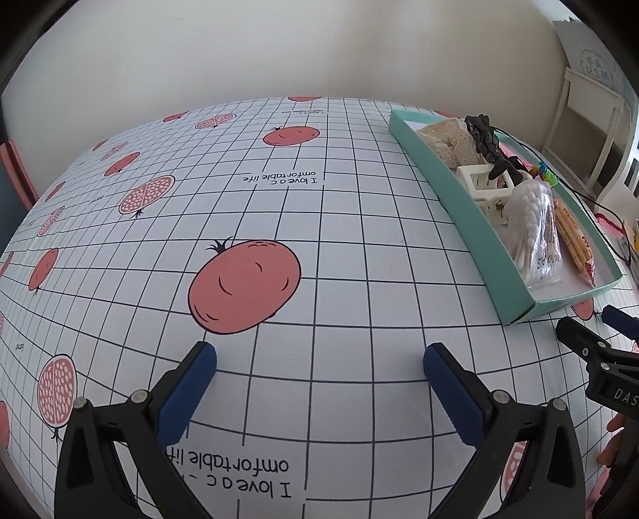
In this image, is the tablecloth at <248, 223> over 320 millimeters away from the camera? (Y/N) N.
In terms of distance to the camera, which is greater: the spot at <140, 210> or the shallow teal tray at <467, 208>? The spot at <140, 210>.
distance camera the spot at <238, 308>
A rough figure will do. 129 millimeters.
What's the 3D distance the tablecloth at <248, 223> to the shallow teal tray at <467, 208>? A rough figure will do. 160 millimeters.
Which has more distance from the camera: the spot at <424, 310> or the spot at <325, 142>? The spot at <325, 142>.
